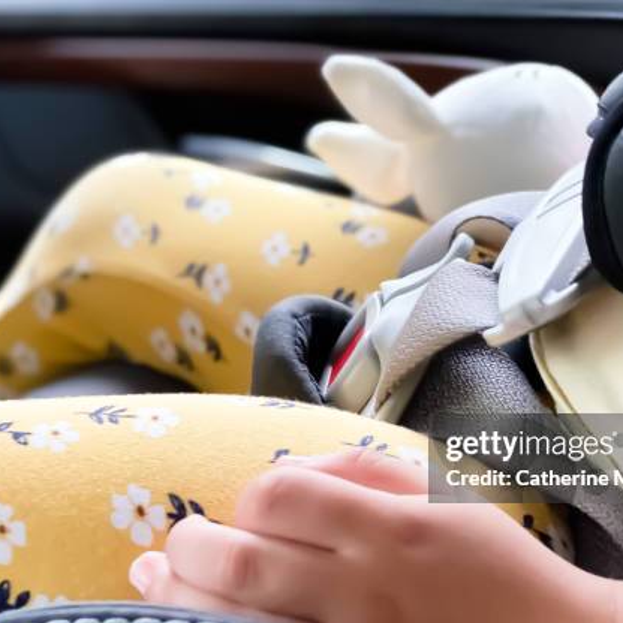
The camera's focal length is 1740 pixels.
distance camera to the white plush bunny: 74.8 cm
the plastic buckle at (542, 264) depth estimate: 57.7 cm
